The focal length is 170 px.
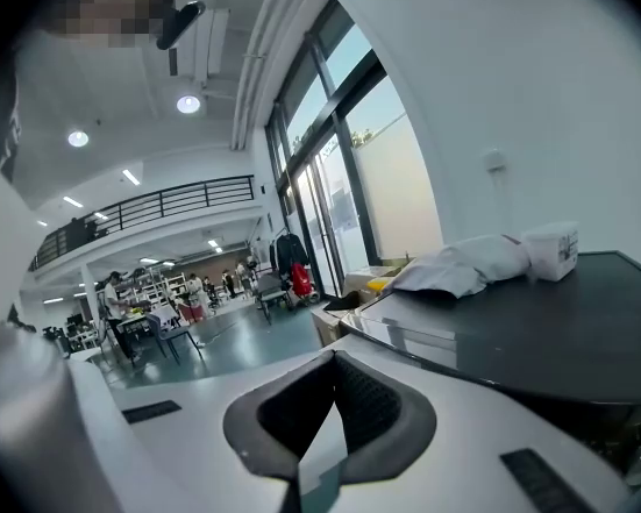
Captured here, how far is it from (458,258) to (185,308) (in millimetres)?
6016

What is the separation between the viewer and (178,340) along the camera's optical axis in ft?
9.95

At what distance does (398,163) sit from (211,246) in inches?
248.98

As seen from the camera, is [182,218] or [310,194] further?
[182,218]

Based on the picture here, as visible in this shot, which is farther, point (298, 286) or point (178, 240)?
point (178, 240)

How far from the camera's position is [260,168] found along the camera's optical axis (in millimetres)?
4071

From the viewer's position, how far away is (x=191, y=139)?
407.4cm

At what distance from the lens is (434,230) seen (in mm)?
1216

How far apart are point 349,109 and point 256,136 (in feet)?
11.42

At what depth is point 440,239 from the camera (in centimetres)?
118.1

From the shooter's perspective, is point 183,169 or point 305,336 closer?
point 305,336

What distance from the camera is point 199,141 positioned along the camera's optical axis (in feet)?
13.83

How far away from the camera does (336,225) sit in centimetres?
238.6

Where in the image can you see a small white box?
(553, 251)

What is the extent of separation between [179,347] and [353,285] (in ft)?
11.49

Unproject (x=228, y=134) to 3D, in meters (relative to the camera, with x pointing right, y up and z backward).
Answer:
(-2.896, 3.788, -4.586)

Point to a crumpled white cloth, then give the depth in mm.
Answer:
[460,265], 274 mm

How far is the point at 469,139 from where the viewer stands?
0.62 meters

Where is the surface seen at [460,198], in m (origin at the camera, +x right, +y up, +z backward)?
(0.740, 0.323, -0.757)
